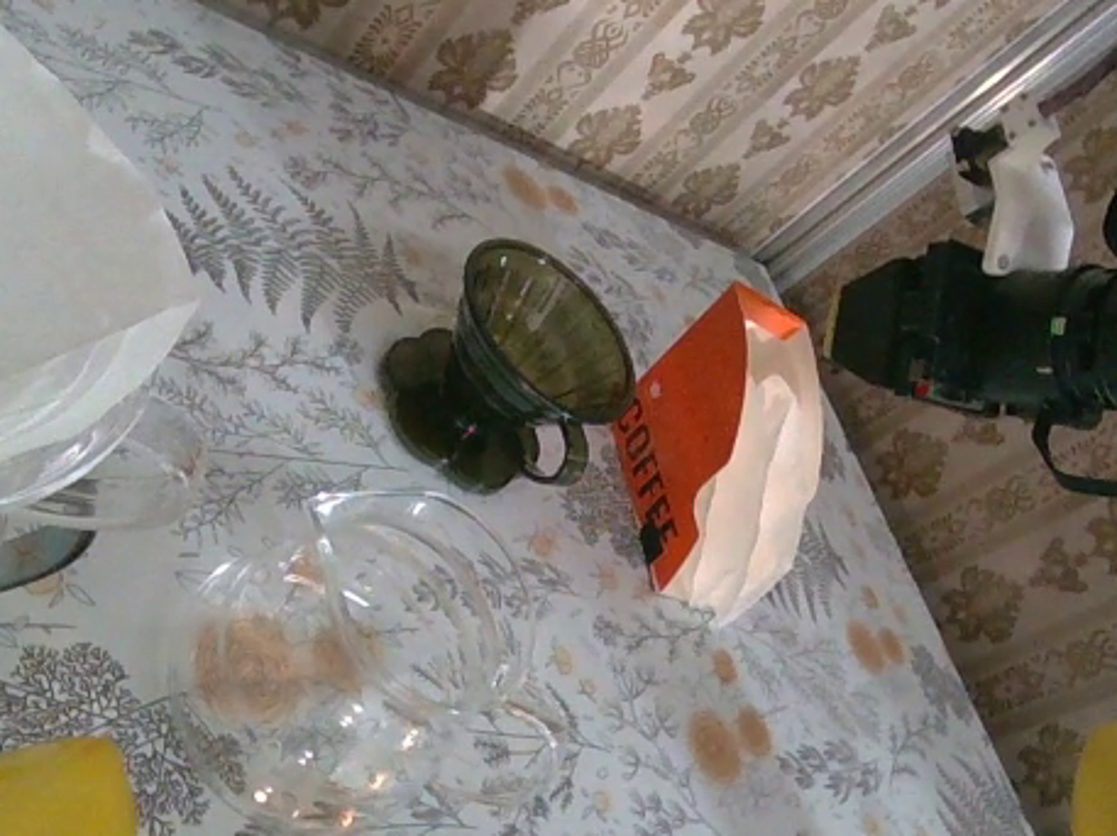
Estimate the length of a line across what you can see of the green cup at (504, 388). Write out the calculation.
True size ≈ 12.0 cm
Opposite edges: (439, 468), (587, 289)
Size in pixels = √((587 - 439)² + (468 - 289)²) = 232 px
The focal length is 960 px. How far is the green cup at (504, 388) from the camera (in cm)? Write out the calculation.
Distance from the camera = focal length · true size / size in pixels = 960 · 12.0 / 232 = 49.7 cm
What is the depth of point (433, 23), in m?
0.645
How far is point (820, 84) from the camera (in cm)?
81.1
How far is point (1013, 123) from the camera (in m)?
0.405
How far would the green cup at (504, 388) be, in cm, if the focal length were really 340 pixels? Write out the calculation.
Distance from the camera = focal length · true size / size in pixels = 340 · 12.0 / 232 = 17.6 cm
